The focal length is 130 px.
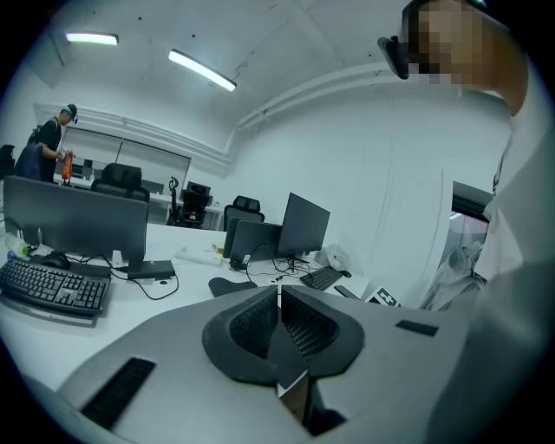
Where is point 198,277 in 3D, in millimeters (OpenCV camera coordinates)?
(-336, 236, 469)

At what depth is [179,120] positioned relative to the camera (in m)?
2.042

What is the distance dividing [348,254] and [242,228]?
1044mm

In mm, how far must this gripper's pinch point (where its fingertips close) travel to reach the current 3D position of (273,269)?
699

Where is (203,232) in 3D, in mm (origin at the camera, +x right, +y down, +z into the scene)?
(-646, 99, 1026)

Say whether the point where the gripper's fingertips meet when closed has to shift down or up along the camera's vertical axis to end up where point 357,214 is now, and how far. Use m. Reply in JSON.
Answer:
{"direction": "up", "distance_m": 0.119}

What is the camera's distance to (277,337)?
1.024 ft

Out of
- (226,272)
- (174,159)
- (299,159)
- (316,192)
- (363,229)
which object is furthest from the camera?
(174,159)

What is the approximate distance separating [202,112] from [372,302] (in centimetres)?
397.6

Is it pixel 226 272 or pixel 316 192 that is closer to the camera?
pixel 226 272

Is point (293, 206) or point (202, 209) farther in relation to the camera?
point (202, 209)

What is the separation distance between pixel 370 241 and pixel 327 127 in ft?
5.188

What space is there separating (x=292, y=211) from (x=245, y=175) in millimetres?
2323

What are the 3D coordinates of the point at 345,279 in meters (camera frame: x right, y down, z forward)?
(0.495, 0.435, 0.862)

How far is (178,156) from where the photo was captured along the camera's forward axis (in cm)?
252.7

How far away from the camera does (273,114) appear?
8.068ft

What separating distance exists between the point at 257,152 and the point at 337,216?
7.209ft

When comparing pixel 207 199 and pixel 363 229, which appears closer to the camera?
pixel 363 229

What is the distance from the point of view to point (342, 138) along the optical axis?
1362 millimetres

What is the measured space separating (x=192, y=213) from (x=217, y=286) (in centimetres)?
239.7

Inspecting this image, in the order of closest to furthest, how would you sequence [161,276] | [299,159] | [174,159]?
[161,276] < [299,159] < [174,159]

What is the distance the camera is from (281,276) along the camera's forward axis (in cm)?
70.0

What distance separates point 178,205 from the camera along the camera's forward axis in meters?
2.254

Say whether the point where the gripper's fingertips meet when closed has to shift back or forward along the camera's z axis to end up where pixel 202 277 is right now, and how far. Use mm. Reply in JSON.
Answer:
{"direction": "forward", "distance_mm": 369}

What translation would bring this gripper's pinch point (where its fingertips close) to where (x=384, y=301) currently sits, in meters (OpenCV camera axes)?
(0.214, 0.115, 0.094)

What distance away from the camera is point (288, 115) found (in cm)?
211.7

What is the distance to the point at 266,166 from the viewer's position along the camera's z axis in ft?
7.432
